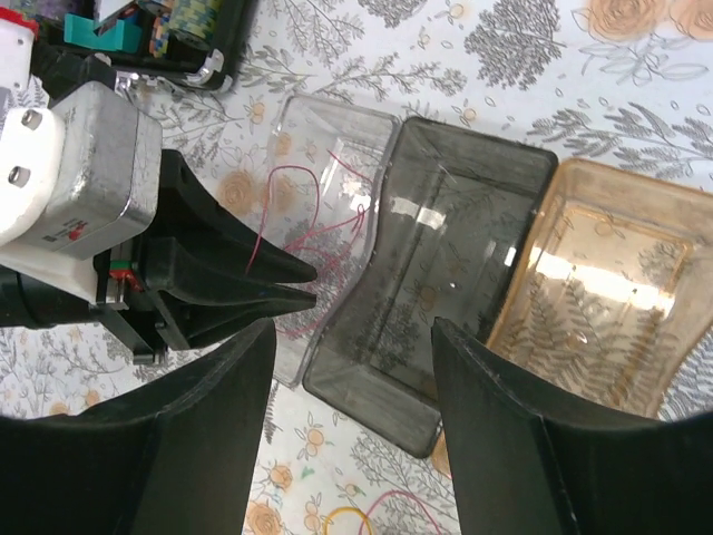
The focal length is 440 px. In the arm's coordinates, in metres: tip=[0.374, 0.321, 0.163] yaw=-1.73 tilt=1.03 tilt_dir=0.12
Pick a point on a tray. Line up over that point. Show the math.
Tray: pixel (461, 188)
Going straight down, the gripper lands at: (451, 322)
Error right in the picture: about 0.010 m
Error up in the picture: about 0.085 m
Picture right, in the arm's axes = (cos(yaw), sin(yaw)) = (cos(-1.73), sin(-1.73)) = (-0.159, -0.987)
Picture up, in the arm's axes = (-sin(yaw), cos(yaw)) = (0.987, -0.159)
Move = error right * picture right + error up * picture up = 0.010 * (-0.159, -0.987) + 0.085 * (0.987, -0.159) = (0.082, -0.023) m
Target = tip + move = (0.374, 0.321) + (0.082, -0.023) = (0.456, 0.298) m
Length of the move = sqrt(0.082^2 + (-0.023)^2) = 0.085 m
Lined up to begin with (within 0.02 m)? 0.085 >= 0.02, so no
